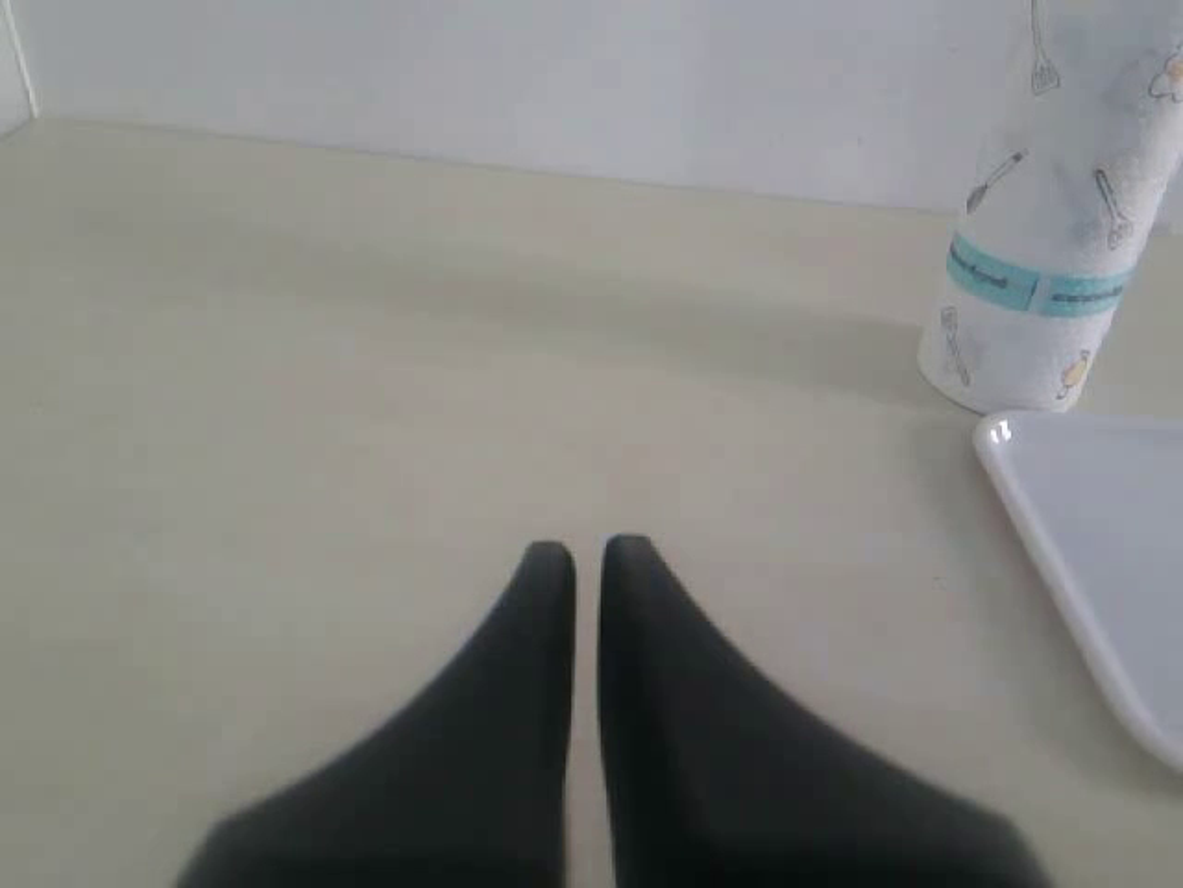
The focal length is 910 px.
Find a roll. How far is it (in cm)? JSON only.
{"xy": [1065, 204], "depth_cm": 38.8}
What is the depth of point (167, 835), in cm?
24.4
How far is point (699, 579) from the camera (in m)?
0.333
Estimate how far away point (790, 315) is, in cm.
50.0
